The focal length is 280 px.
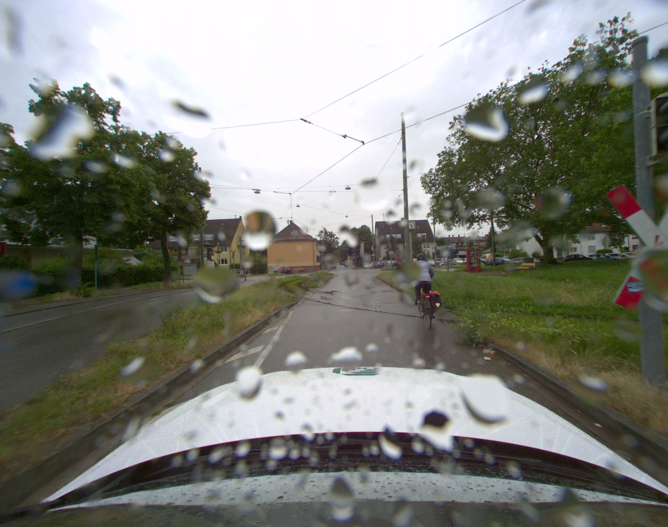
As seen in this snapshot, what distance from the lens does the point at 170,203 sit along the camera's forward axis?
21841mm

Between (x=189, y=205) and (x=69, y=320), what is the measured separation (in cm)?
2230

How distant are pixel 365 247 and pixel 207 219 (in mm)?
55573

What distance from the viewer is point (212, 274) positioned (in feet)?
104

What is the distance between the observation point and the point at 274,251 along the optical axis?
61.0 m

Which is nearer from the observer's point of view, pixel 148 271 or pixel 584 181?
pixel 584 181

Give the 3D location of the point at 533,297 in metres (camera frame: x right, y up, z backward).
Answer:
(5.60, -0.94, -7.62)

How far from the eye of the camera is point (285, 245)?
60980 mm

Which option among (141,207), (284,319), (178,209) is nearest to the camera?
(284,319)

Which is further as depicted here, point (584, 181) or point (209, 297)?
point (584, 181)

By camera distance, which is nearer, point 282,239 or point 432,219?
point 432,219

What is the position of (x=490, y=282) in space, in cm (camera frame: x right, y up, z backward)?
(518, -63, -905)

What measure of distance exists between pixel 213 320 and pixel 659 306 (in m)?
9.82

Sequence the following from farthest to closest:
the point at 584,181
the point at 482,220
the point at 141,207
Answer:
1. the point at 482,220
2. the point at 141,207
3. the point at 584,181

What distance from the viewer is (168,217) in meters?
22.8

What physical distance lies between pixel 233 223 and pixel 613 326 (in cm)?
7182

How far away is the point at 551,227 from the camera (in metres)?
3.01

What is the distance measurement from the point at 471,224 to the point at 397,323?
27646mm

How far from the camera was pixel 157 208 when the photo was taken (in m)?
21.0

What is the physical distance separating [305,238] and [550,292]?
180 feet

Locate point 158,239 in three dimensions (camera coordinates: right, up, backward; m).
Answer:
(-15.69, 2.12, -26.51)

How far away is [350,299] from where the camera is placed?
38.1 feet

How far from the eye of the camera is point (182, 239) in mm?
26796
